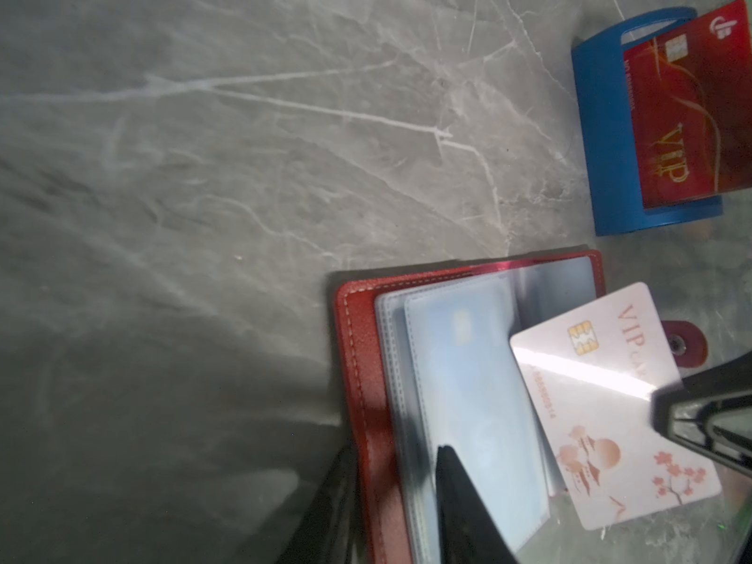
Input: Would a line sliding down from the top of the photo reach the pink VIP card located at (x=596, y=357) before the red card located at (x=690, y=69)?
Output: no
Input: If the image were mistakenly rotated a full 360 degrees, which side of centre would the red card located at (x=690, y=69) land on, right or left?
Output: right
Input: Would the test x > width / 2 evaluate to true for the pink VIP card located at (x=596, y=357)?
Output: yes
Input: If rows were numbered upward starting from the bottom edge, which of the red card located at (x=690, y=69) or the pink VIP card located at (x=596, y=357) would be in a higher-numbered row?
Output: the red card
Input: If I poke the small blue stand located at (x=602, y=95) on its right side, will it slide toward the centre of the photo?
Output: yes
